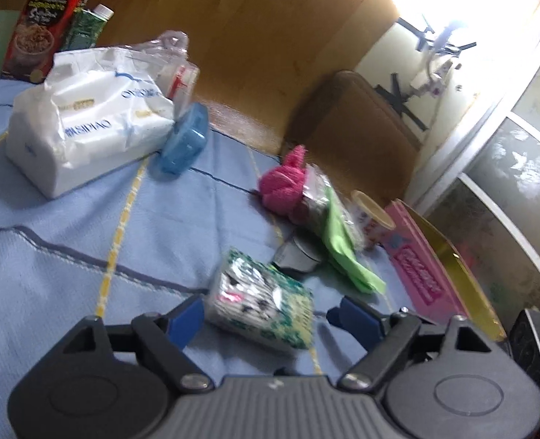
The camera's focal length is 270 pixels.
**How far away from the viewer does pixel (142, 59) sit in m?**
0.212

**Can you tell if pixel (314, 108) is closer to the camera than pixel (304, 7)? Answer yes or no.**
No

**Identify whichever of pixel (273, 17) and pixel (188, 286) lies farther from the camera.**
pixel (273, 17)

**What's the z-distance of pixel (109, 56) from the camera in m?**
0.165

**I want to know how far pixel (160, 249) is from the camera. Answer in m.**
0.183

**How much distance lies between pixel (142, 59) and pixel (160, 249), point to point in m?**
0.187

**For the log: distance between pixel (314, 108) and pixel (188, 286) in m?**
0.469

